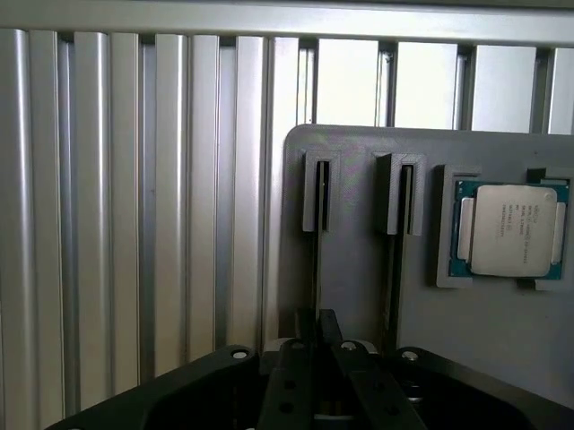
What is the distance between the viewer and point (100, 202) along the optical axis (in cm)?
17.8

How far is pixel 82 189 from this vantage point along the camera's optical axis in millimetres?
177

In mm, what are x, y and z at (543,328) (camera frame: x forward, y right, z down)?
(176, 130, 55)

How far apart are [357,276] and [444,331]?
5.3cm

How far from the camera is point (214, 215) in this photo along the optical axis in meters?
0.178

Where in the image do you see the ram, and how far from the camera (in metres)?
(317, 260), 0.159 metres

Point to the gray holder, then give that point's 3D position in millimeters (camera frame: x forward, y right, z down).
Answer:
(354, 268), at (172, 33, 24)

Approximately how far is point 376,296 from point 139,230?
123 mm

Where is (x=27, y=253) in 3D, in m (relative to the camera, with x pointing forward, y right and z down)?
(0.179, -0.133, 0.017)

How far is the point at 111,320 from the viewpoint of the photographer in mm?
183

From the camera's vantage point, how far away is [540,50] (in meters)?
0.177

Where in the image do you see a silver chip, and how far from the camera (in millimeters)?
(511, 230), 158 millimeters

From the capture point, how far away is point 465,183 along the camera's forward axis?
0.159 meters

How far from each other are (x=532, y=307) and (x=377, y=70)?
14.2cm

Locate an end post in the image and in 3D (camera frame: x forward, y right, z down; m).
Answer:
(320, 193), at (0.147, 0.014, -0.011)

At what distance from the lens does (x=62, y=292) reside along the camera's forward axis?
0.181 meters

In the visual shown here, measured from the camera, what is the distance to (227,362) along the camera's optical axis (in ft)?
0.319

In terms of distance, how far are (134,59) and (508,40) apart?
18.6cm
